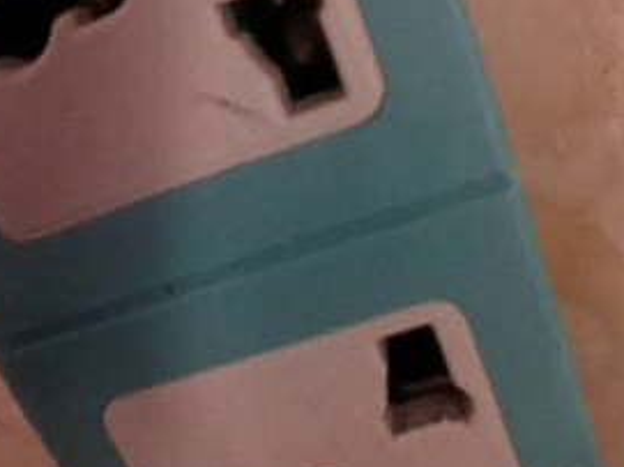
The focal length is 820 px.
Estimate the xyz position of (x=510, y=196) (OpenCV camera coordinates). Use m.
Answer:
(0.015, -0.003, 0.060)

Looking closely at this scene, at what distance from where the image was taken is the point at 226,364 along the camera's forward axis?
0.219ft

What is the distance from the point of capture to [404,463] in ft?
0.228

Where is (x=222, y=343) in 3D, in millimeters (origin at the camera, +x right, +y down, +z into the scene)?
(-7, 9, 66)

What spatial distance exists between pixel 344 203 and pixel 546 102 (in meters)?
0.038

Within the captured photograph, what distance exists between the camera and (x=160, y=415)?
6.9 centimetres

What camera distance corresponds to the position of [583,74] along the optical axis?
3.41 inches

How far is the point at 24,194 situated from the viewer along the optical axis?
0.063 m

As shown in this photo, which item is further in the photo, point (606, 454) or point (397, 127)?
point (606, 454)

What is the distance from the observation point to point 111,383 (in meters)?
0.068

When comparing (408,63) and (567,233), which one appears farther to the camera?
(567,233)

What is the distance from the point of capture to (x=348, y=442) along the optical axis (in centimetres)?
6.9

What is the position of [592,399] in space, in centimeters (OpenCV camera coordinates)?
(3.7, 2.2, 10.2)

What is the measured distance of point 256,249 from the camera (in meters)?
0.063

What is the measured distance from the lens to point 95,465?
0.237 feet

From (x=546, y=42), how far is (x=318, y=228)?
40 mm

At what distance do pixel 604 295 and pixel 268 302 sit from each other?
51 millimetres

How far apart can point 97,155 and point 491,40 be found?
0.152 ft

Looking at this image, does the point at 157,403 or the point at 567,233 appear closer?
the point at 157,403

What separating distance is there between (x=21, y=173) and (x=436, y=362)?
3.7 cm
